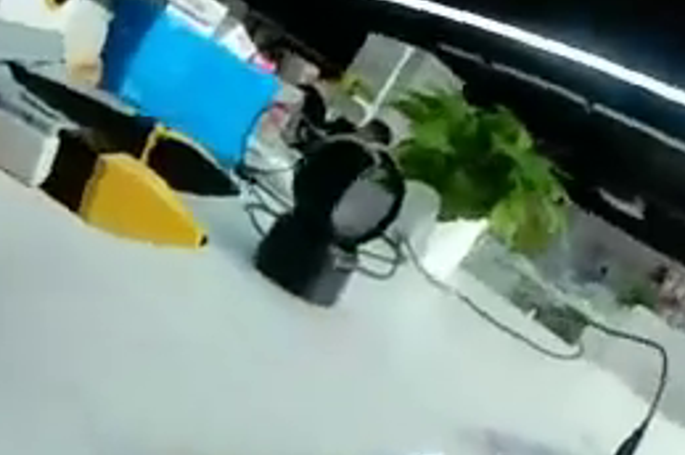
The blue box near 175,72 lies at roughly 62.4 cm from the camera.
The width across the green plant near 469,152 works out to 17.8 cm.
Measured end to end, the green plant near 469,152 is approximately 33.6 cm.
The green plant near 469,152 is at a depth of 89.7 cm.
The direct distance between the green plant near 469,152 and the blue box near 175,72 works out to 47.3 cm.
